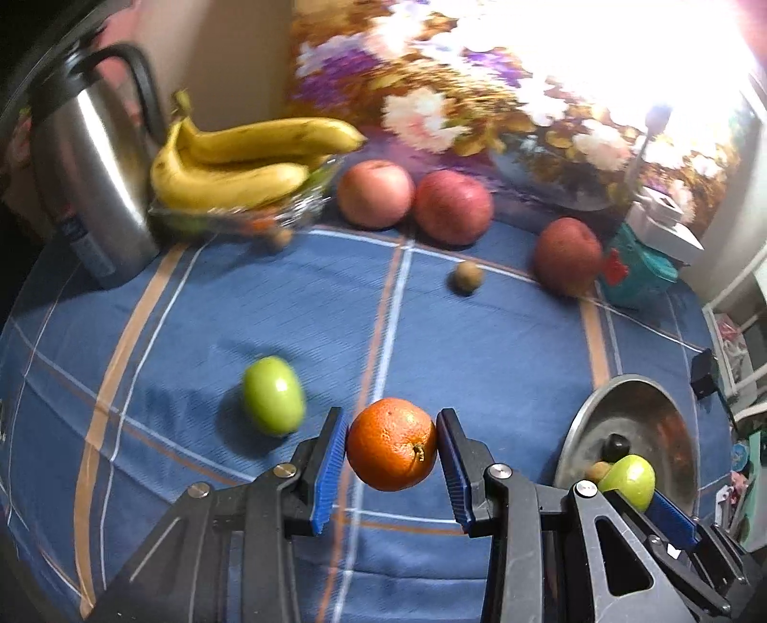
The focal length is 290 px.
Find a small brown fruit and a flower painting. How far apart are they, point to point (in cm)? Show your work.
Small brown fruit: at (468, 277), depth ≈ 23.6 cm
Flower painting: at (480, 96), depth ≈ 20.3 cm
Difference across the image ≈ 18.4 cm
Depth difference = 23.6 − 20.3 = 3.3 cm
Total distance = √(difference across the image² + depth difference²) = √(18.4² + 3.3²) = 18.7 cm
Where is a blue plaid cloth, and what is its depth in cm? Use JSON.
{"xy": [480, 336], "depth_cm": 22.9}
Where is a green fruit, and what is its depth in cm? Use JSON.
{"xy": [273, 403], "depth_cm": 15.8}
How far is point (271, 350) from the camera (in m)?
0.20
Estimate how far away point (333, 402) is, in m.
0.19
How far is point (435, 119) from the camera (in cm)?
23.2
